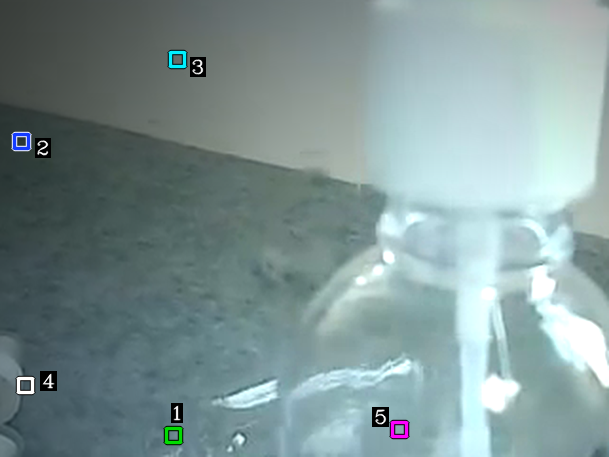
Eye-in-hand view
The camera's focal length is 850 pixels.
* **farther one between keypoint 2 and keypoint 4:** keypoint 2
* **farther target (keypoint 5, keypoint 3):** keypoint 3
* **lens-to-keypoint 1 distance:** 32.9cm
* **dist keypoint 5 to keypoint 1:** 24.5cm
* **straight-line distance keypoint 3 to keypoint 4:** 26.7cm
